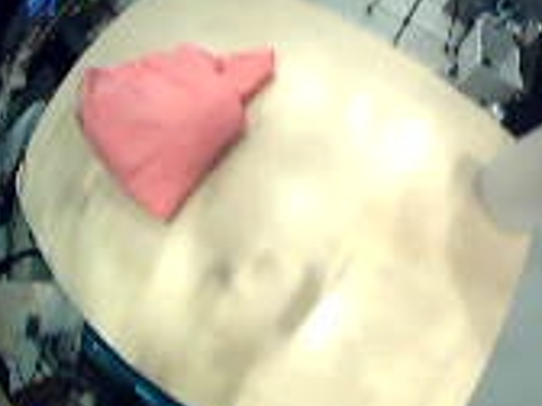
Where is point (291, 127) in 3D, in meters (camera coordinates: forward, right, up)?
(0.407, 0.029, 0.124)

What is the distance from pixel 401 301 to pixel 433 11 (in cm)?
220.6

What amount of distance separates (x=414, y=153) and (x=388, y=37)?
4.790 feet

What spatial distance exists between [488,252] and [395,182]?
0.223 metres

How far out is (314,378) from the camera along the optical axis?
0.313 m

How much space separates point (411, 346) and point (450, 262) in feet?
0.514

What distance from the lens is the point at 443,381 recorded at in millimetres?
264

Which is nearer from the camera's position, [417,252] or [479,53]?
[417,252]

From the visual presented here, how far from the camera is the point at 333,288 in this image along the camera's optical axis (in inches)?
13.30

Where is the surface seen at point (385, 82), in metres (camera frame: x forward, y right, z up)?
(0.406, 0.195, 0.239)

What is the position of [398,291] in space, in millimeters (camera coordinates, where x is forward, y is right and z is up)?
(317, 184, -138)

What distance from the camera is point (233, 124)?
0.384m

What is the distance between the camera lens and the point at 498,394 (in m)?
0.329

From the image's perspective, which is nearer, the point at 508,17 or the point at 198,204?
the point at 198,204

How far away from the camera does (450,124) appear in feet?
1.203

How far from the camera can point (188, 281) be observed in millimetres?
378

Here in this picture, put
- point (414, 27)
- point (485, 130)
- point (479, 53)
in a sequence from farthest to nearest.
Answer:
point (414, 27)
point (479, 53)
point (485, 130)

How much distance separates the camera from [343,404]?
294 millimetres

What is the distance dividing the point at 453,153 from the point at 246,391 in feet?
1.775

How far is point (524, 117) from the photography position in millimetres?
665

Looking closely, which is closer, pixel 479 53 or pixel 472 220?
pixel 472 220

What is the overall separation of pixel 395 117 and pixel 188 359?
52.8cm

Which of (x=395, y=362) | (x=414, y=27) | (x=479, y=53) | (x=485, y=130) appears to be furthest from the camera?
(x=414, y=27)
